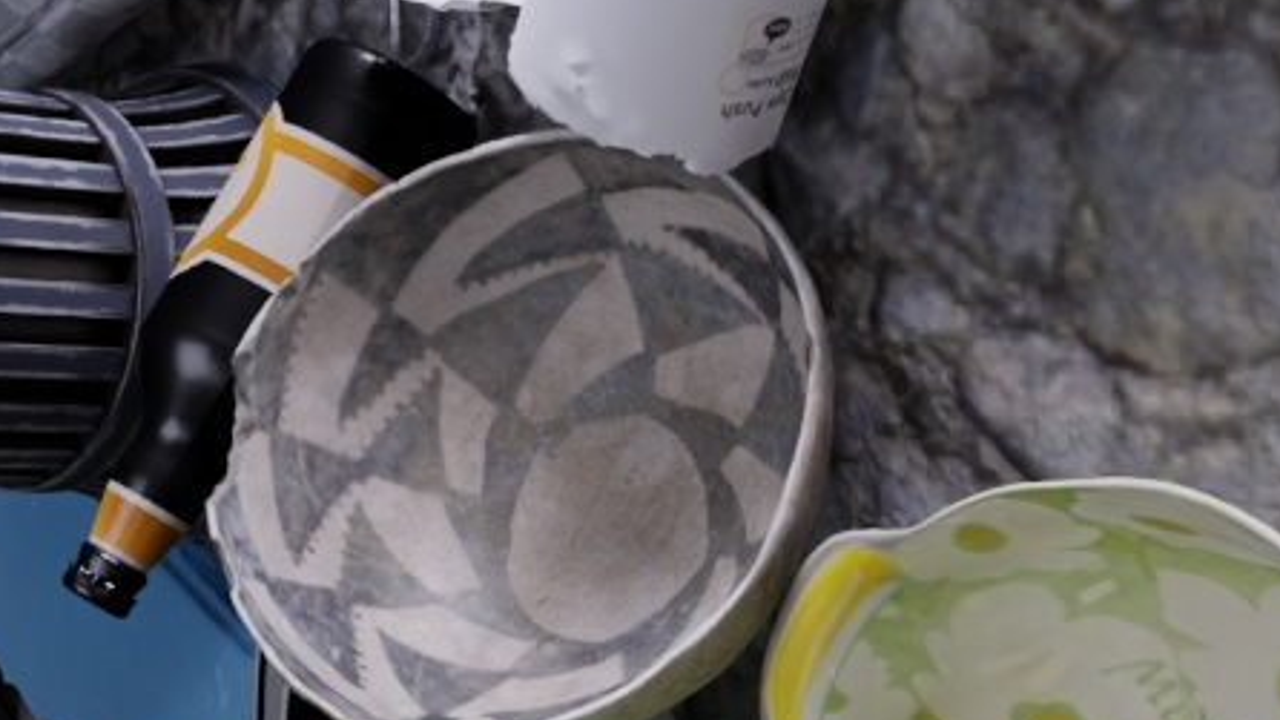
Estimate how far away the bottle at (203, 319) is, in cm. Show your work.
Edges: (430, 81), (63, 582)
Actual size ≈ 18.6 cm
Size in pixels = √((430 - 63)² + (582 - 81)²) = 621 px
Focal length ≈ 2630 px
Depth = focal length · actual size / size in pixels = 2630 · 18.6 / 621 = 78.8 cm
